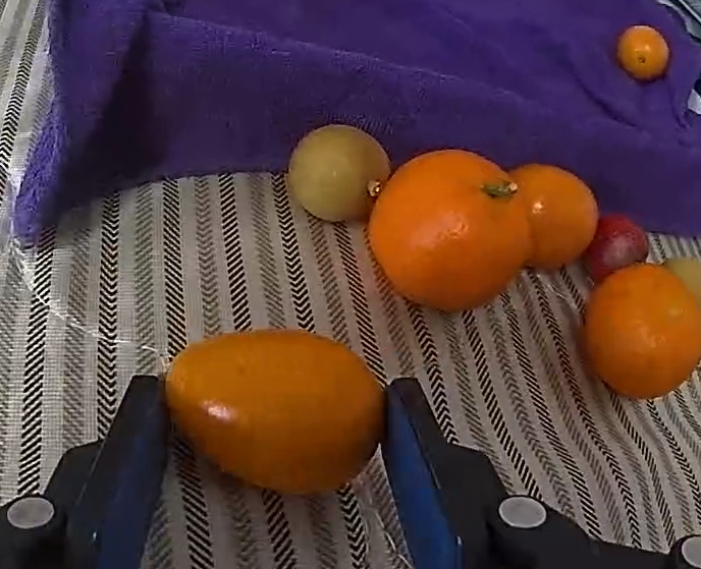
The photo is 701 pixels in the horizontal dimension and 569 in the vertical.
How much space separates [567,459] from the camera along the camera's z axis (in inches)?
6.07

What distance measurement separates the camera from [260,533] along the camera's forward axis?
11.6cm

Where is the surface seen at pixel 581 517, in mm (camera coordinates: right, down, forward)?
(60, 60, 145)

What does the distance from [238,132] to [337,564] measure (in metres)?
0.111

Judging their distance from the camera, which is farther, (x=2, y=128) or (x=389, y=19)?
(x=389, y=19)

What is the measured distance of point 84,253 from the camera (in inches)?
5.47

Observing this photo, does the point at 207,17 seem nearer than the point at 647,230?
Yes

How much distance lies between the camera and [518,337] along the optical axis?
0.574 ft

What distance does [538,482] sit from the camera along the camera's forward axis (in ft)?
0.482

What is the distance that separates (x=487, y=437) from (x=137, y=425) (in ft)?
0.290

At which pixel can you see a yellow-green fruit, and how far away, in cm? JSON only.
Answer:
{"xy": [338, 172], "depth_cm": 15.9}

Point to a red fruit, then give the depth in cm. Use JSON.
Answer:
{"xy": [616, 243], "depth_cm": 19.1}

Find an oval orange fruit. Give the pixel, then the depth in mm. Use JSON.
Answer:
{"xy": [275, 409], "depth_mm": 107}

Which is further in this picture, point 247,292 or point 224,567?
point 247,292

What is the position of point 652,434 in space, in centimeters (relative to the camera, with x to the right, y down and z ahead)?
(9.3, 4.7, 17.3)

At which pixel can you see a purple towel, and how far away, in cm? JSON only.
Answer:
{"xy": [387, 38], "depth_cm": 23.6}

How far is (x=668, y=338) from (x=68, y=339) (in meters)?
0.155

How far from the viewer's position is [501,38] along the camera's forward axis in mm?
269

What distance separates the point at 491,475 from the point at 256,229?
0.319ft

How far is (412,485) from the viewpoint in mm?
99

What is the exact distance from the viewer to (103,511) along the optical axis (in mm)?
76
